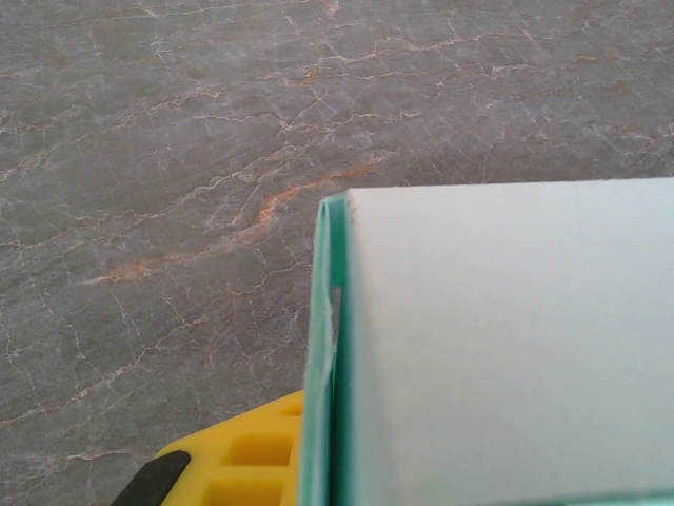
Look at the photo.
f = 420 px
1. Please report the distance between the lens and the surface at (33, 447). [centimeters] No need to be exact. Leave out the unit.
17
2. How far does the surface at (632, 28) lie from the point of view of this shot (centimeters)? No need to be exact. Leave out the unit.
37
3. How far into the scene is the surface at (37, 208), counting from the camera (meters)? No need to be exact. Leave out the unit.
0.22
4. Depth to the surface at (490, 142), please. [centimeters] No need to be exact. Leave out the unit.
28
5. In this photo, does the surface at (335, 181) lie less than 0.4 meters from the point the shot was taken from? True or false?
true
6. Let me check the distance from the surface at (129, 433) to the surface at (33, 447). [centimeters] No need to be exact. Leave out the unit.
4
